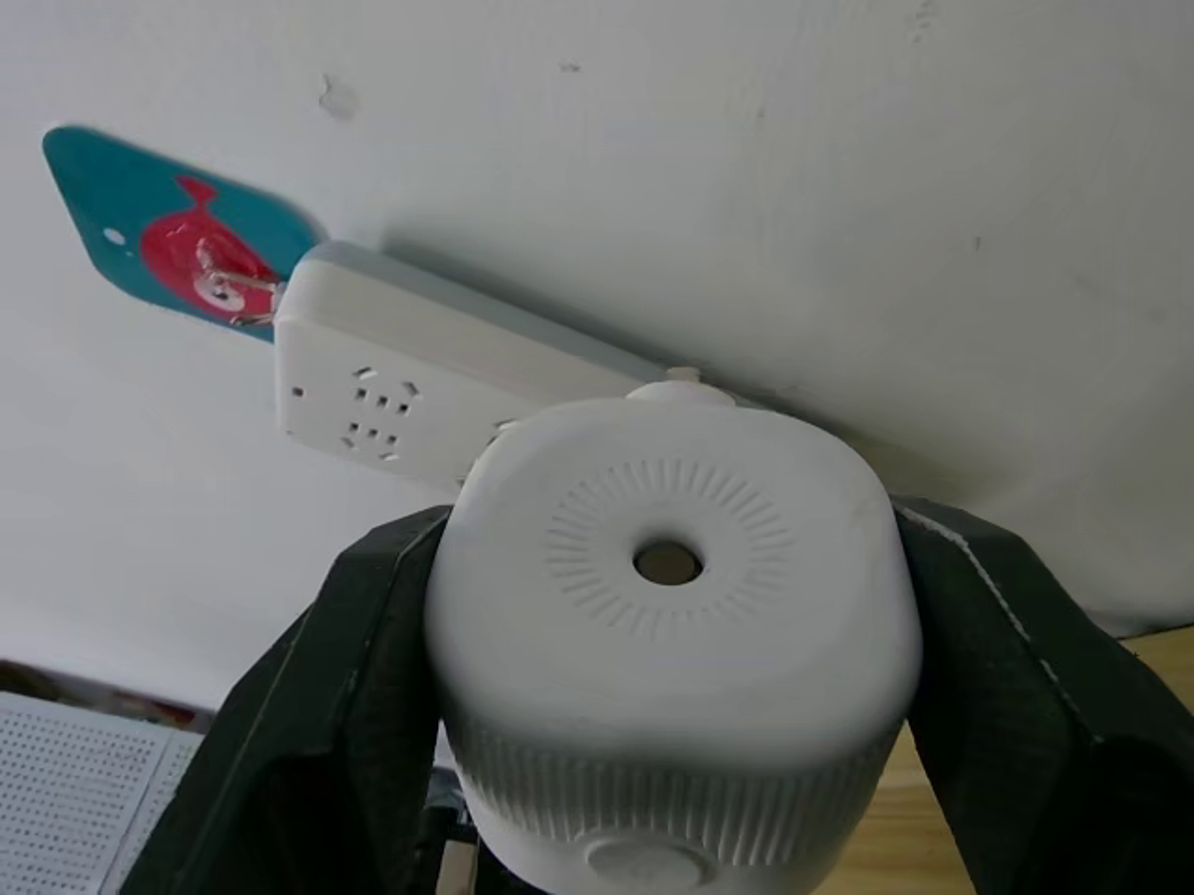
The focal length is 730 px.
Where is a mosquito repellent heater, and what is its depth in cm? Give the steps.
Position in the image: (674, 633)
Opposite edges: (428, 638), (918, 638)
Apparent span = 918 − 428 = 490 px
Physical span ≈ 5.2 cm
Depth = focal length × physical span / apparent span = 730 × 5.2 / 490 = 7.7 cm
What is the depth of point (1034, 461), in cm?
23.3
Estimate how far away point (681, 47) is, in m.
0.139
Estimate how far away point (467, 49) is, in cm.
14.3
